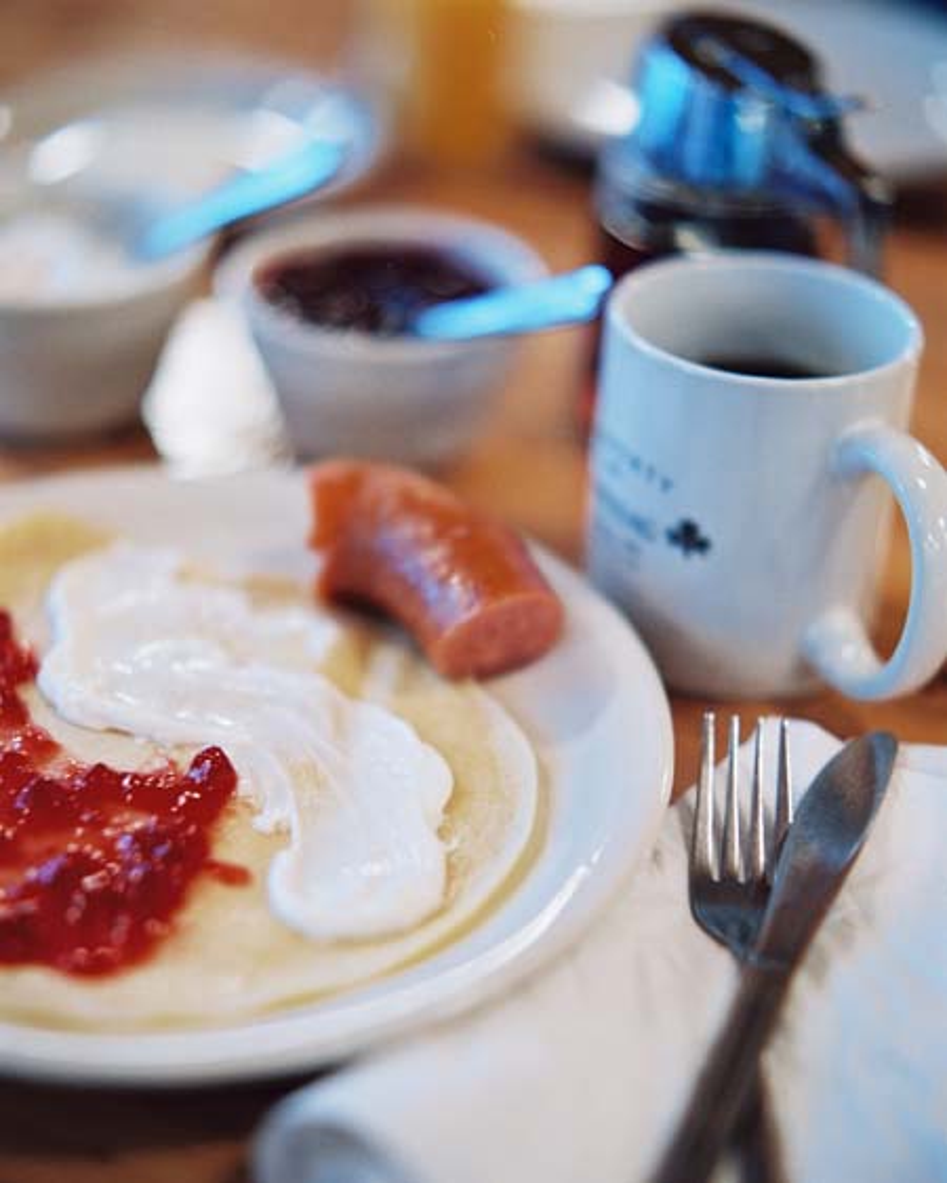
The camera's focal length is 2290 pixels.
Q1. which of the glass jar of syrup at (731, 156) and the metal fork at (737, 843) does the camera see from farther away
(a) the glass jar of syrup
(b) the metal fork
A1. a

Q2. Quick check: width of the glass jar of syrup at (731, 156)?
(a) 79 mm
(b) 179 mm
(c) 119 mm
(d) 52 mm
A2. a

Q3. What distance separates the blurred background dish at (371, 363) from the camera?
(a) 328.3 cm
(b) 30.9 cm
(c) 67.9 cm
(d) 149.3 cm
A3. c

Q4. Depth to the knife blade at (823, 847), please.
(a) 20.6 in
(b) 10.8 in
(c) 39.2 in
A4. a

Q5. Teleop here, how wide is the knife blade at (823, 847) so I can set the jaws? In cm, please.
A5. 1.6 cm

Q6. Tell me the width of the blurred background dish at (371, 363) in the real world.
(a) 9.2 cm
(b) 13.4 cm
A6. a

